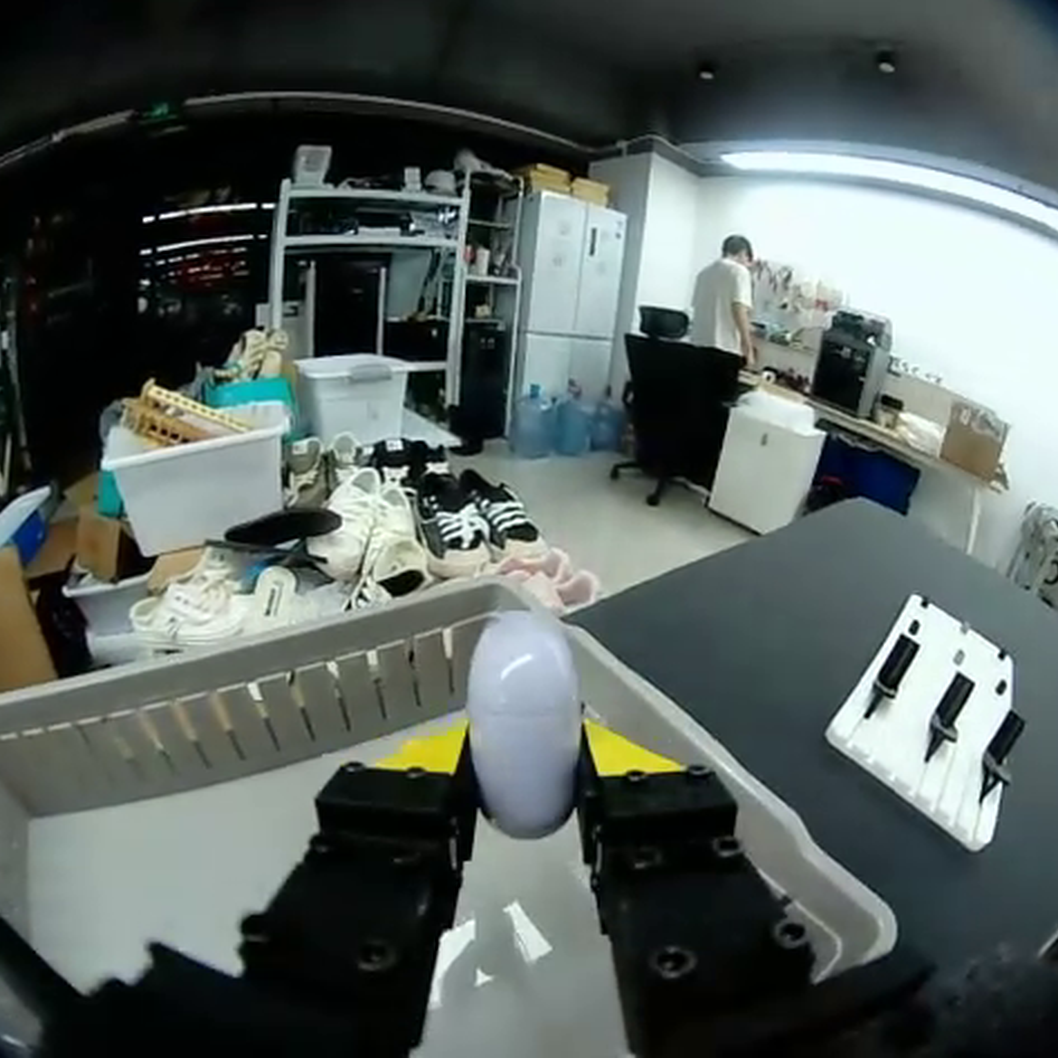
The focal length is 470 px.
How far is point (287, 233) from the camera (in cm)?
205.4
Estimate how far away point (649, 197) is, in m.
2.917
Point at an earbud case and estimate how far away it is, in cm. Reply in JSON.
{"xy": [524, 719], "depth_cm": 9.4}
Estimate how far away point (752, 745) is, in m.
0.247
